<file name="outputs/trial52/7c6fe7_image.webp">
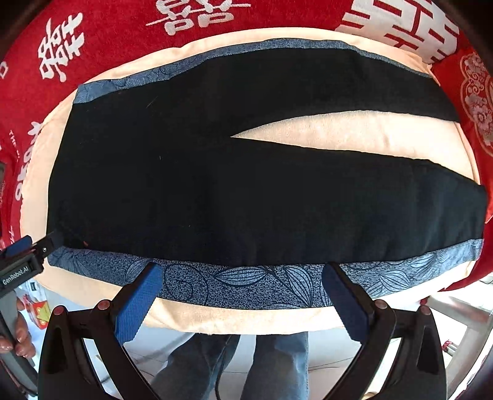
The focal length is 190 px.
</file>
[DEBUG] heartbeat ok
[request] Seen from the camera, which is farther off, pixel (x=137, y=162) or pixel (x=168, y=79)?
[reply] pixel (x=168, y=79)
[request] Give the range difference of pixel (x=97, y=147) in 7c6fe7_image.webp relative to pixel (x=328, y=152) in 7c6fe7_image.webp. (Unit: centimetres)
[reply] 4.6
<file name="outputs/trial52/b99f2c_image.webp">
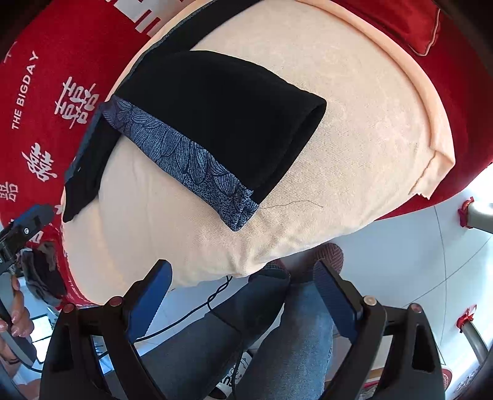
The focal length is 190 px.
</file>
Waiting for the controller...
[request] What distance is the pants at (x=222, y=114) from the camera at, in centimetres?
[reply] 16.3
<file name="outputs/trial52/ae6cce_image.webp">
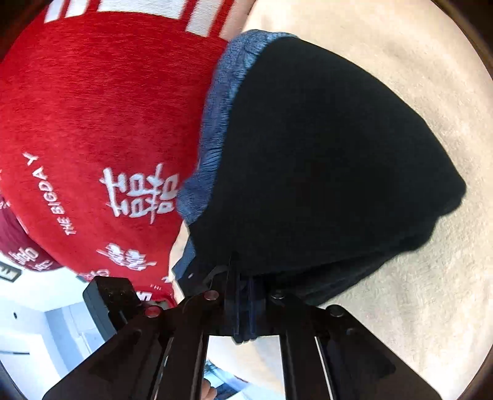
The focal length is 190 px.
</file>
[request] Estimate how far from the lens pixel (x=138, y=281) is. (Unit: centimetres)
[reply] 82.4
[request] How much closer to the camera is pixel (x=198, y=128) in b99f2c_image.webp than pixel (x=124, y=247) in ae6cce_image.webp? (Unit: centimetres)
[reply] 28.6
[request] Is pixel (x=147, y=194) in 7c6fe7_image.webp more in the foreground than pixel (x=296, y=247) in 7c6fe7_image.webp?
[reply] no
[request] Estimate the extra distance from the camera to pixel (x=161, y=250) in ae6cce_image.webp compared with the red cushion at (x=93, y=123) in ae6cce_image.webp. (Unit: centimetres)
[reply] 39.7
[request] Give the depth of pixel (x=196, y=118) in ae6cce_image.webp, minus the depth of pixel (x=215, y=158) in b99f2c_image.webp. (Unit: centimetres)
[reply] 4.1
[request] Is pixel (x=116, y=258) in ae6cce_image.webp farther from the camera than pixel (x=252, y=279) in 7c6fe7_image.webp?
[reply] yes
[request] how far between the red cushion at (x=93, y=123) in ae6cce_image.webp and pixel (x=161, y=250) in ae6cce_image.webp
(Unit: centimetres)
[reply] 46.6
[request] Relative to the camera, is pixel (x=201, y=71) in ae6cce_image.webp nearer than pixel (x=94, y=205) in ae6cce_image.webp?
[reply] yes
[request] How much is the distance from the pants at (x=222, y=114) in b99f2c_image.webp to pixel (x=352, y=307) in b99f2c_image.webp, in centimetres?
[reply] 17.9
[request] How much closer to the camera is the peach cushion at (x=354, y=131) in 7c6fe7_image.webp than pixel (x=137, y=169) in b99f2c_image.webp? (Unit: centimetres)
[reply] 6.7
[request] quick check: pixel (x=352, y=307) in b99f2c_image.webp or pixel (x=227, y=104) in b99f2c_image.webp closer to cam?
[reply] pixel (x=352, y=307) in b99f2c_image.webp
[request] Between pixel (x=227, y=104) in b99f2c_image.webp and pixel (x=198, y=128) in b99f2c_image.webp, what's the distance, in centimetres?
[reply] 3.9
